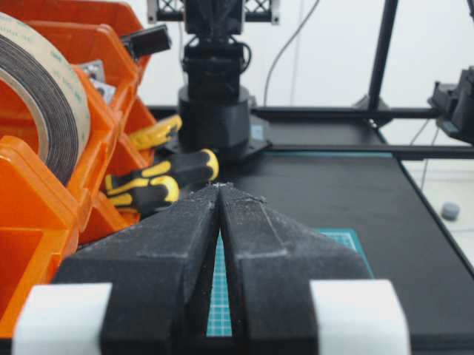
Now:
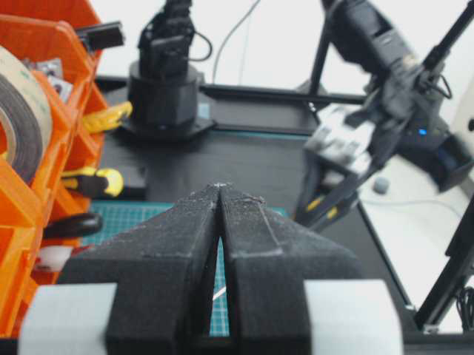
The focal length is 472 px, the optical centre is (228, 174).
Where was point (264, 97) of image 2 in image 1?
[320, 117]
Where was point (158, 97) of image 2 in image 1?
[208, 117]
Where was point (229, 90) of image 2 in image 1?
[282, 112]
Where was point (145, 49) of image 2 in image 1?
[193, 67]
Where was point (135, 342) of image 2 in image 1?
on the gripper
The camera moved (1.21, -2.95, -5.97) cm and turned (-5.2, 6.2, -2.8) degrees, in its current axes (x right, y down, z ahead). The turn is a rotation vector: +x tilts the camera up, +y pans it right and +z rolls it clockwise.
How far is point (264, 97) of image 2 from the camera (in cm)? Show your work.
Match in image 1: (320, 117)
Lens distortion: small
Corrected for the turn = (320, 117) rotated by (5.2, -6.2, 2.8) degrees = (273, 77)
Shift in y = 77 - 97 = -20 px
Pixels from centre = 77 - 174 = -97 px
Depth = (focal length · move down - pixels from centre · move ahead) / shift = (472 · (-2.95) - (-97) · (-5.97)) / (-20) = (-1392.4 - 579.09) / (-20) = -1971.49 / (-20) = 98.6 cm
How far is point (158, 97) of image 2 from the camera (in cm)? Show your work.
Match in image 1: (208, 117)
Lens distortion: small
Corrected for the turn = (208, 117) rotated by (5.2, -6.2, 2.8) degrees = (160, 70)
Shift in y = 70 - 97 = -27 px
Pixels from centre = 70 - 174 = -104 px
Depth = (focal length · move down - pixels from centre · move ahead) / shift = (472 · (-2.95) - (-104) · (-5.97)) / (-27) = (-1392.4 - 620.88) / (-27) = -2013.28 / (-27) = 74.6 cm
